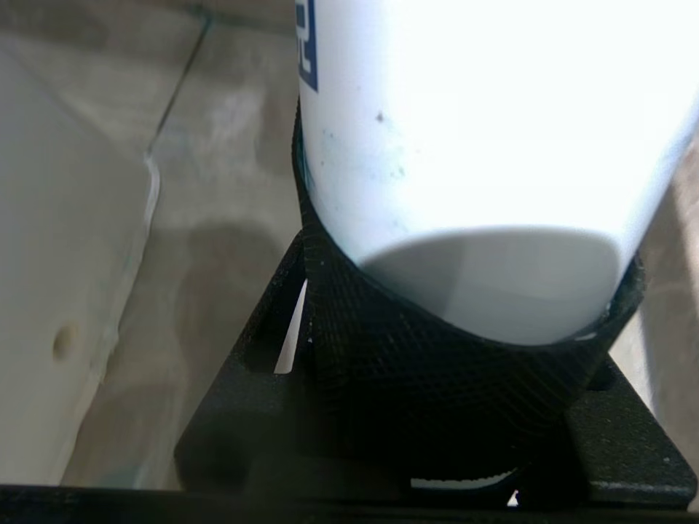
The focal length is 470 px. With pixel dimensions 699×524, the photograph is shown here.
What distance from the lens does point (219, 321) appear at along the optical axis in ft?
0.841

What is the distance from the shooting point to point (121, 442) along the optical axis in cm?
22.7

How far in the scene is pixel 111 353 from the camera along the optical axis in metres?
0.245

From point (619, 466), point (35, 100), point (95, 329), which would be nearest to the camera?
point (619, 466)

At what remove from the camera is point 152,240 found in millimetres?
275

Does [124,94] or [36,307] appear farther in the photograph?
[124,94]

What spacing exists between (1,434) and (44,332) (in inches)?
1.61

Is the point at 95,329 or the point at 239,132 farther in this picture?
the point at 239,132

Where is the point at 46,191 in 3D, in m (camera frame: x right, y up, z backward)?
(-0.123, 0.029, -0.194)

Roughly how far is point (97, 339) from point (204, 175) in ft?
0.381

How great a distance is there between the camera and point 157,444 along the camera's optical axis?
0.748 feet

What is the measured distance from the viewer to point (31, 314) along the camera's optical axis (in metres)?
0.192

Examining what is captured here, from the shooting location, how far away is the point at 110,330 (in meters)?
0.246

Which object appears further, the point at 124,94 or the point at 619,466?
the point at 124,94

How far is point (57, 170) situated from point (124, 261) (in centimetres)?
6.9

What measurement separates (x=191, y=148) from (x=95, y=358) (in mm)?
142

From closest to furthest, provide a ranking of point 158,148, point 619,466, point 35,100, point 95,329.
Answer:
point 619,466, point 35,100, point 95,329, point 158,148

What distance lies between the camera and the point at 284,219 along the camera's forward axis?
0.288 meters

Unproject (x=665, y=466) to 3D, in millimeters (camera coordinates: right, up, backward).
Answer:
(47, -30, -67)

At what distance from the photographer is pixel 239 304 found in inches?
10.30

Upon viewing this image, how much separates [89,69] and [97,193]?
0.502 ft

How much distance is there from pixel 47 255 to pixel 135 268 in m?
0.066

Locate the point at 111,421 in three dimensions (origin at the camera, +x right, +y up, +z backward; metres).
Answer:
(-0.116, -0.078, -0.231)
